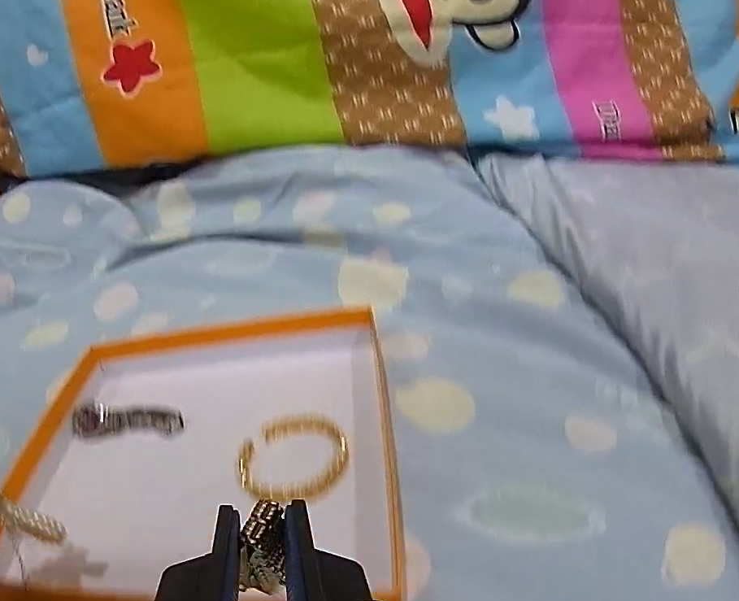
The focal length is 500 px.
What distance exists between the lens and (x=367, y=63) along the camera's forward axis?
0.536 m

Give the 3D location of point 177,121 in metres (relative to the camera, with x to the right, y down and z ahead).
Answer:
(-0.205, -0.212, 0.522)

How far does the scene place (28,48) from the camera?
1.520 feet

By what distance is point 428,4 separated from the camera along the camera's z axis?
20.04 inches

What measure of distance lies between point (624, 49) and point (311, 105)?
431 mm

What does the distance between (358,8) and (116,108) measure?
11.64 inches

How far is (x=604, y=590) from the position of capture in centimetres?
17.1

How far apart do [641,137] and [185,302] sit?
594mm

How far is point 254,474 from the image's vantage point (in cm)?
24.6

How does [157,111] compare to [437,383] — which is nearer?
[437,383]

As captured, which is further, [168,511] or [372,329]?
[372,329]

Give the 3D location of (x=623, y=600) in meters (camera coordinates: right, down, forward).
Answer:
(0.115, 0.115, 0.166)

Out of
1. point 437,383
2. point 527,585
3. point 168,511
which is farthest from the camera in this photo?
point 437,383

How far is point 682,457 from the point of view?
0.751 ft

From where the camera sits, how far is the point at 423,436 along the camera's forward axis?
0.867 ft

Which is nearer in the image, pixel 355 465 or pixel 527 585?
pixel 527 585

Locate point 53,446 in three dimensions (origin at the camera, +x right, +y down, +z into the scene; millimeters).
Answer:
(-192, 85, 255)

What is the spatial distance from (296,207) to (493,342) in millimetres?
262

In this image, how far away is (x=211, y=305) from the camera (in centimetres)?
41.5

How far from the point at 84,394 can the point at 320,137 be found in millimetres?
382

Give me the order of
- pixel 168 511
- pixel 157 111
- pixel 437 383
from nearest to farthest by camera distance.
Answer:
pixel 168 511 < pixel 437 383 < pixel 157 111

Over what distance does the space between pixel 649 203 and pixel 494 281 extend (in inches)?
8.94

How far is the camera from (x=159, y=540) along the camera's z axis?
209 millimetres
